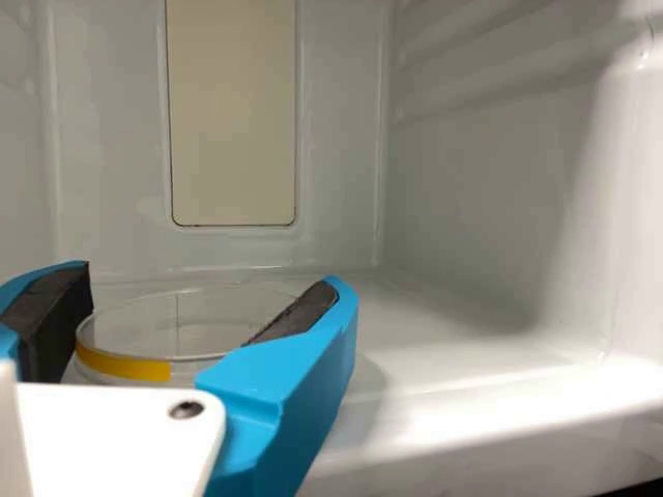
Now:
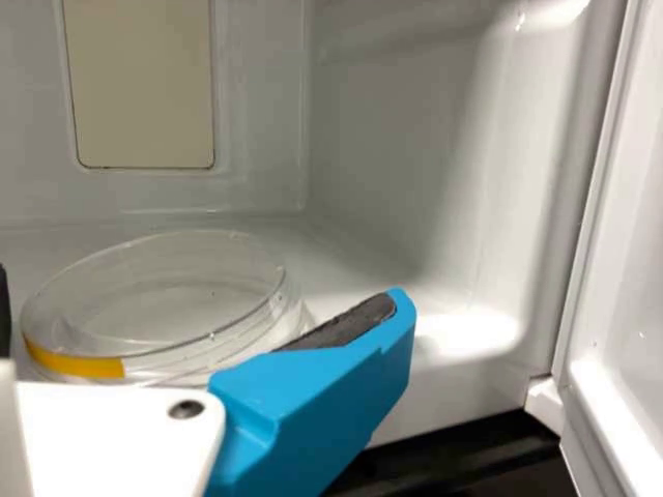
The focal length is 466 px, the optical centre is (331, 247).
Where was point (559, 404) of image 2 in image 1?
out of view
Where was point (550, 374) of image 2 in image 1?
out of view
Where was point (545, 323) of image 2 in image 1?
out of view
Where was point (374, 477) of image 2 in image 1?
out of view
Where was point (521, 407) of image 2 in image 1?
out of view
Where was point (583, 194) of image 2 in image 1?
out of view
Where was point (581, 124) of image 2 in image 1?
out of view
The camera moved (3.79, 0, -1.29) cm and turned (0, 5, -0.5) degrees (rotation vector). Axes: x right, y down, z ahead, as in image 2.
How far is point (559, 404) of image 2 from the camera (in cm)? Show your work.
In image 1: out of view, so can't triangulate
Depth ≈ 18.5 cm
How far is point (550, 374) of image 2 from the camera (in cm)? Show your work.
In image 1: out of view, so can't triangulate
Depth ≈ 19.9 cm
